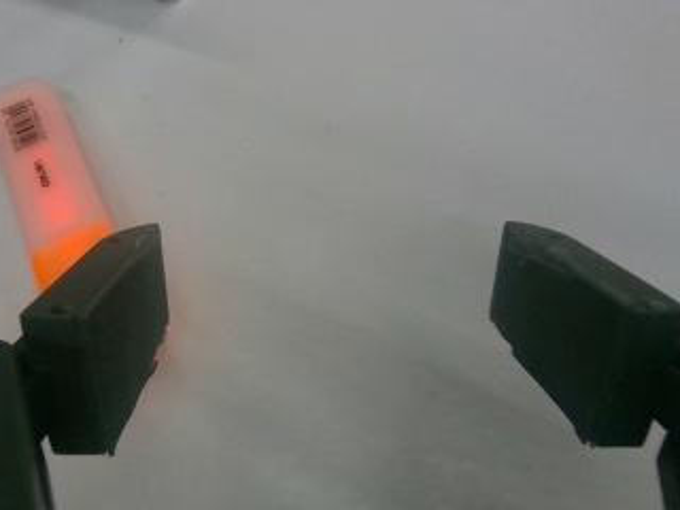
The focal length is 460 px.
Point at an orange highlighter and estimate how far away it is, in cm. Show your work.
Pixel: (60, 213)
Edges: (11, 192), (85, 167)
Span in pixels = √((85 - 11)² + (192 - 167)²) = 78 px
Actual span ≈ 2.3 cm
Distance = focal length × actual span / span in pixels = 460 × 2.3 / 78 = 13.6 cm
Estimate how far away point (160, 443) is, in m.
0.117
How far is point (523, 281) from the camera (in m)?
0.088
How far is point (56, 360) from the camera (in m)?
0.067
